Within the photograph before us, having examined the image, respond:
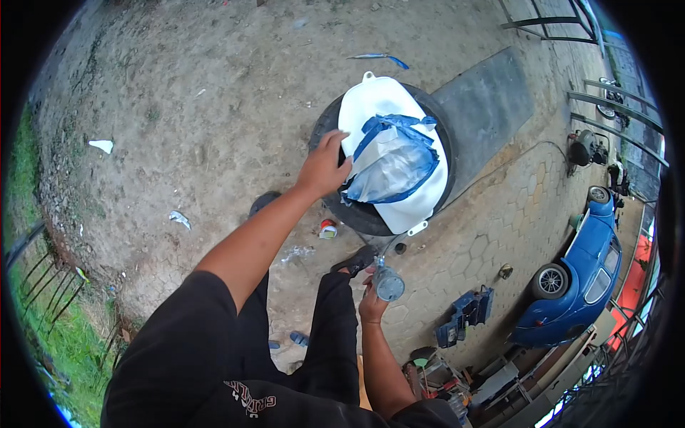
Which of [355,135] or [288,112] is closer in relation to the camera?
[355,135]

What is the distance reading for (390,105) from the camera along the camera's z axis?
547 mm

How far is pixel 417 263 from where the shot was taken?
1.345 metres

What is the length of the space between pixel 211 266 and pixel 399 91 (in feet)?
2.161

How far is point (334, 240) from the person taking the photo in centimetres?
117.1

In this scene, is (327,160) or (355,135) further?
(355,135)

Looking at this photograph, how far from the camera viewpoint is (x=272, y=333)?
132.0 centimetres

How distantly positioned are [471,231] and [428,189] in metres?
0.975

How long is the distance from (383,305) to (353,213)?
38.4 centimetres

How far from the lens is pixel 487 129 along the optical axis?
1.054m

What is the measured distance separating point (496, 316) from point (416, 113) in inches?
104.92

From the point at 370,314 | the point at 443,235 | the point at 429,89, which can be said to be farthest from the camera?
the point at 443,235

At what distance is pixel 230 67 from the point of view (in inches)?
26.02

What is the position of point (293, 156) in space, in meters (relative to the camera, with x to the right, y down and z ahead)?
(-0.205, -0.289, 0.920)

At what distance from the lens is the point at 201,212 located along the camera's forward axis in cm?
93.7

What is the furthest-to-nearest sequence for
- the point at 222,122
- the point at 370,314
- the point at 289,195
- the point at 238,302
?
the point at 222,122
the point at 370,314
the point at 289,195
the point at 238,302

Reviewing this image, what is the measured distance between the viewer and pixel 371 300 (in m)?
0.514

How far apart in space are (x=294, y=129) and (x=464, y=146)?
952mm

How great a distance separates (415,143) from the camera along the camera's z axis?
1.875 feet

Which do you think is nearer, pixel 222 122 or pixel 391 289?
pixel 391 289

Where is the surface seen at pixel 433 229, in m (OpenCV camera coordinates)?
(0.586, 0.040, 1.295)

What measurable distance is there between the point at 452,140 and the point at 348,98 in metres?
0.463

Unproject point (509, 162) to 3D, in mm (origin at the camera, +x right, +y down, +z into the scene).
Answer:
(1230, -441, 1198)
